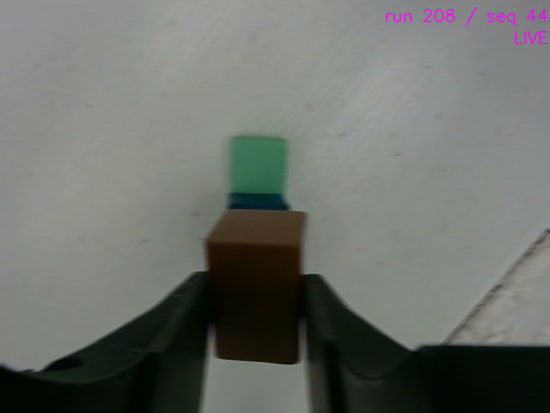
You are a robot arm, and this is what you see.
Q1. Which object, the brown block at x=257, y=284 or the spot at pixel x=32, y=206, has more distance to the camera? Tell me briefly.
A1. The spot at pixel x=32, y=206 is the farther one.

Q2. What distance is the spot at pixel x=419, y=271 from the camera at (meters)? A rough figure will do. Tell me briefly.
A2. Roughly 0.28 m.

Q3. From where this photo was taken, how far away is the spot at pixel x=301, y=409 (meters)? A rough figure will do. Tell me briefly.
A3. Depth: 0.29 m.

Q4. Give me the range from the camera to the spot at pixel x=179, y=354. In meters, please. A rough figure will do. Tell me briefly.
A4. That's 0.10 m.

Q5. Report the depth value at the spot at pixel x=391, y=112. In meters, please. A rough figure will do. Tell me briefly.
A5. The camera is 0.25 m from the spot at pixel x=391, y=112.

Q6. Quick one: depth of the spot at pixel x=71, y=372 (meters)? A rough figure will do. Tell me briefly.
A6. Estimated at 0.06 m.

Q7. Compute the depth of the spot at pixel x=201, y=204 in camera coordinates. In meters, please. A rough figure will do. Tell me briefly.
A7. Somewhere near 0.25 m.

